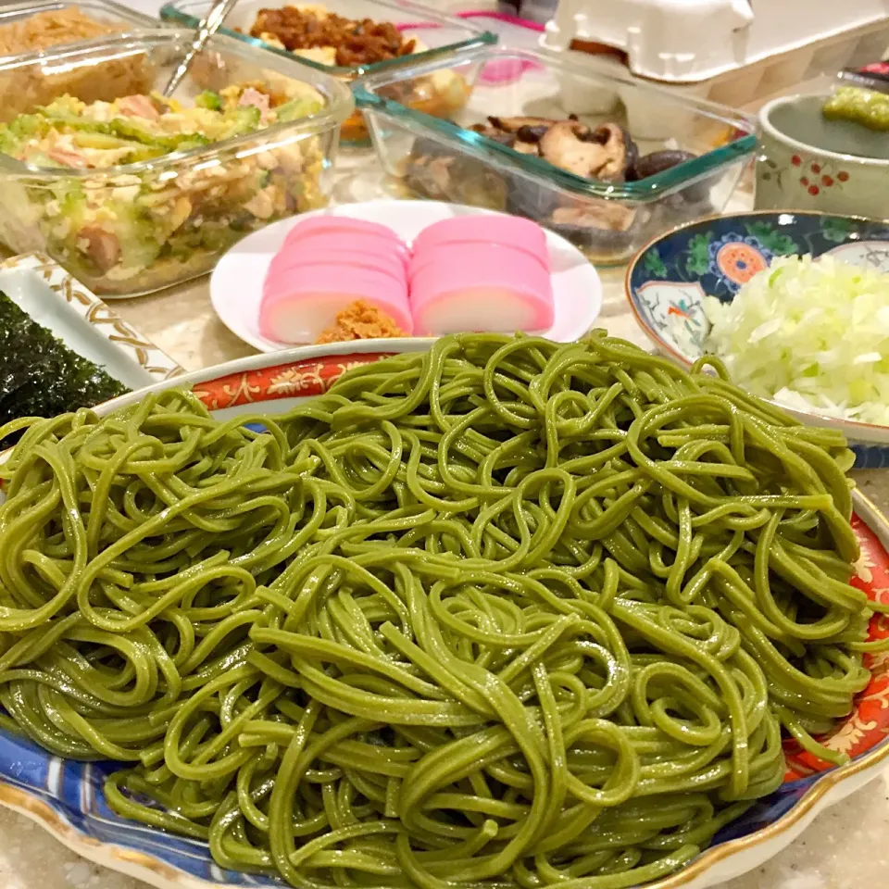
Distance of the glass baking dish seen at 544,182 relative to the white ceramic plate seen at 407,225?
0.058 metres.
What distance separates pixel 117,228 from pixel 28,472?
0.158 metres.
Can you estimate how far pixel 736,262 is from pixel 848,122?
0.087 metres.
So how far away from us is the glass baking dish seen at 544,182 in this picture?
0.477 metres.
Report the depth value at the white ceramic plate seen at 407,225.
0.493 metres.
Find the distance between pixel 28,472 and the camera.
0.317 metres.
